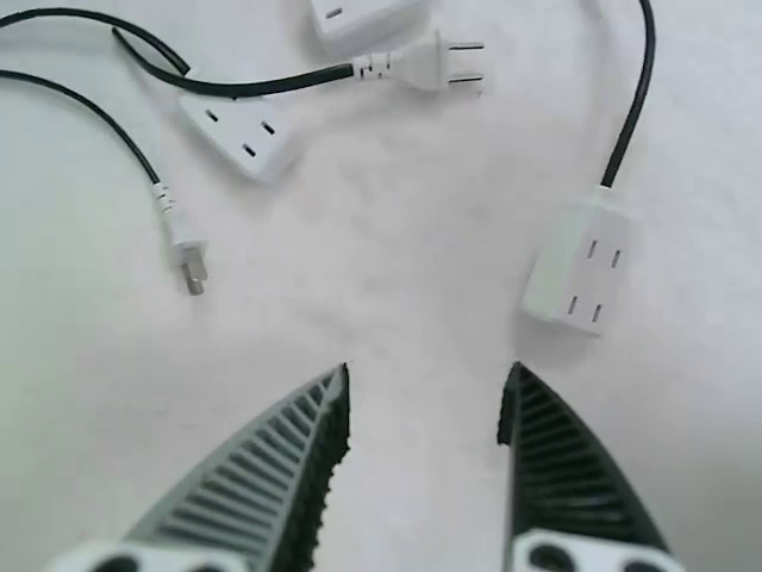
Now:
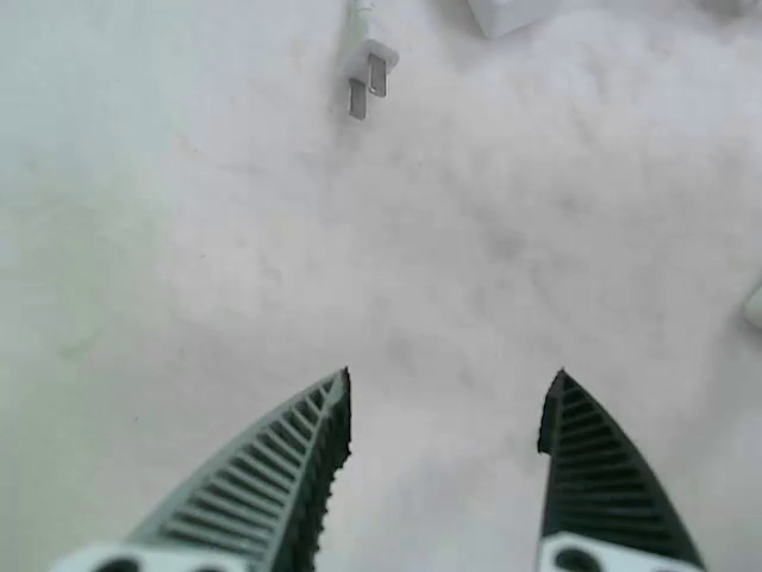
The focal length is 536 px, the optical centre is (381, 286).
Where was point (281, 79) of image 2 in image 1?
[133, 274]
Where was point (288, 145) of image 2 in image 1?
[160, 322]
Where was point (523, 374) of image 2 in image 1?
[393, 419]
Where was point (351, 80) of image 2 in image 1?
[181, 262]
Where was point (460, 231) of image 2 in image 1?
[308, 335]
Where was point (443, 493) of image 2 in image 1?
[373, 525]
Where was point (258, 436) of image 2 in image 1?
on the gripper
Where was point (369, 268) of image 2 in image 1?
[257, 388]
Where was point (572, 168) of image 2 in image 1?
[366, 257]
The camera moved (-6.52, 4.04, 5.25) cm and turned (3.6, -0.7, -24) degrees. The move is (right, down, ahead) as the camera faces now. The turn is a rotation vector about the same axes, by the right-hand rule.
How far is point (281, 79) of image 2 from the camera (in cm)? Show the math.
In image 1: (133, 274)
Lens distortion: small
With the camera's turn undone = (133, 274) rotated by (-3.6, 0.7, 24) degrees = (161, 209)
Shift in y = 209 - 79 = 130 px
Pixels from centre = 209 - 286 = -77 px
Depth = (focal length * move down - pixels from centre * move ahead) / shift = (536 * 4.04 - (-77) * 5.25) / 130 = (2165.44 - (-404.25)) / 130 = 2569.69 / 130 = 19.8 cm
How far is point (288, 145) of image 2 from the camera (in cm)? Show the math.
In image 1: (160, 322)
Lens distortion: small
With the camera's turn undone = (160, 322) rotated by (-3.6, 0.7, 24) degrees = (165, 263)
Shift in x = 165 - 288 = -123 px
Pixels from centre = 165 - 381 = -216 px
Depth = (focal length * move right - pixels from centre * move ahead) / shift = (536 * (-6.52) - (-216) * 5.25) / (-123) = (-3494.72 - (-1134)) / (-123) = -2360.72 / (-123) = 19.2 cm
